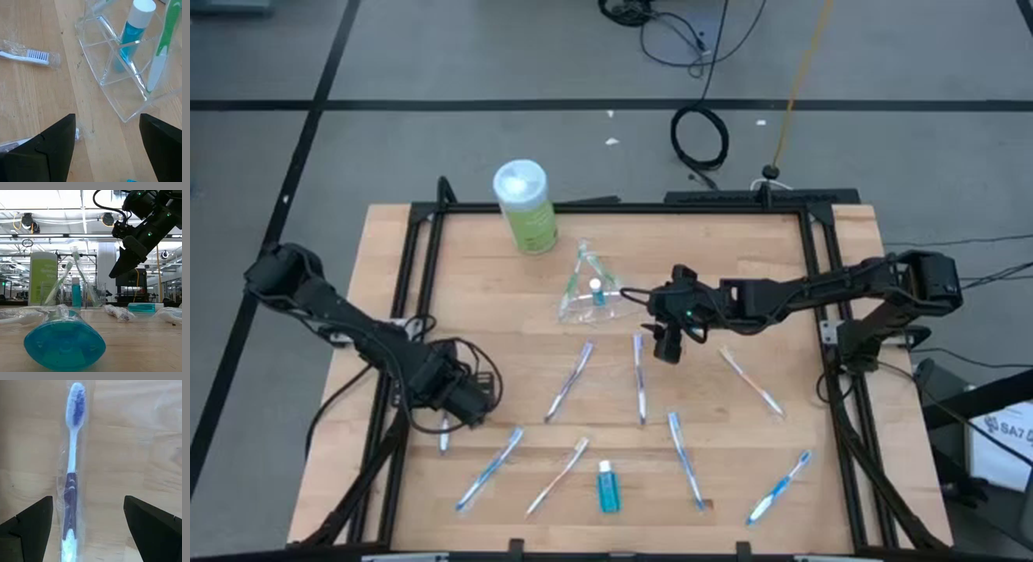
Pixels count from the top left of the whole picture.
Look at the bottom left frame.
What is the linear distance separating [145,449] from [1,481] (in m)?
0.133

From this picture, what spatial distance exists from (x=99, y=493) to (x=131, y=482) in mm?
28

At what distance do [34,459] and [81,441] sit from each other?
4.5 cm

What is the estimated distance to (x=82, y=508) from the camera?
15.2 centimetres

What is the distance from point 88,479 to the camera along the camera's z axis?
0.144 meters

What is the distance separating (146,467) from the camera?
13.7 centimetres

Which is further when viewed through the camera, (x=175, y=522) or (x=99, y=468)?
(x=99, y=468)

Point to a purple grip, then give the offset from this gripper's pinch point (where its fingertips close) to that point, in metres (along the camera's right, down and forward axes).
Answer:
(70, 476), offset (-0.016, -0.015, 0.034)

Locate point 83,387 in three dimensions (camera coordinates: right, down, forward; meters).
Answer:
(-0.006, -0.063, 0.124)

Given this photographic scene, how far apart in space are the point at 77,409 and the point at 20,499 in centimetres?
10.0

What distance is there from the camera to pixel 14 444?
14.0 centimetres

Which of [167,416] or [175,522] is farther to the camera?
[167,416]

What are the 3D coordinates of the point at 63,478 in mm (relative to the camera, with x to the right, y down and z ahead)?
(-24, 7, 145)

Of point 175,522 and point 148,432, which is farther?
point 148,432

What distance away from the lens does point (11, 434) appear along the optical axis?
0.138m

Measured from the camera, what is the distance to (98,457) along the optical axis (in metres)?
0.138

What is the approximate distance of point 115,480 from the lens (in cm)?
14.2

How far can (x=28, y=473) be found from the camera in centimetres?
14.7
